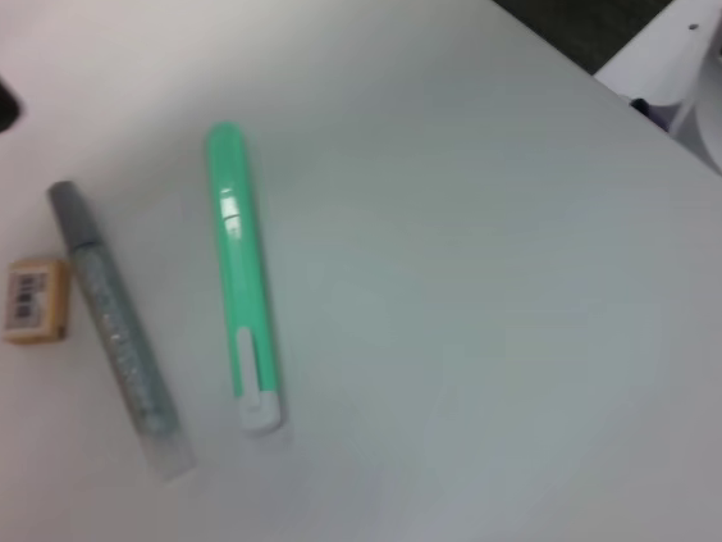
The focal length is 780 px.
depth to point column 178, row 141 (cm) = 33.1
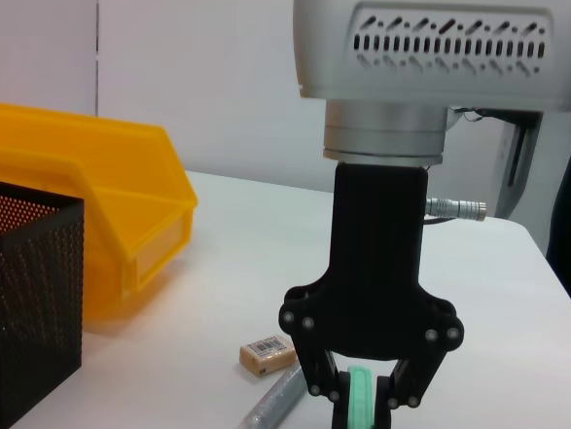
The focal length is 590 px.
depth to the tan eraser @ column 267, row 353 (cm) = 38.2
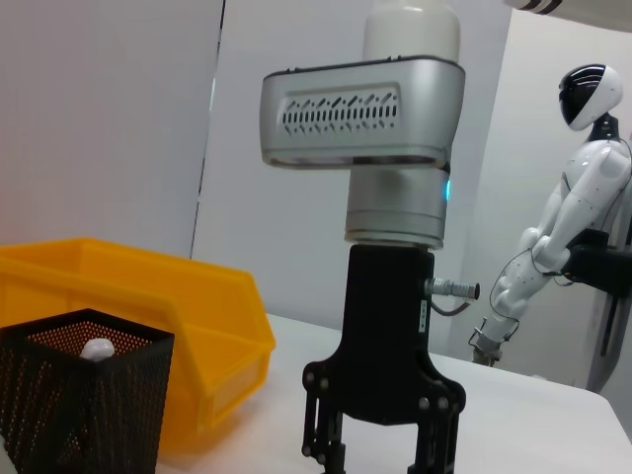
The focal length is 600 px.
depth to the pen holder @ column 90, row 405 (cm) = 31.9
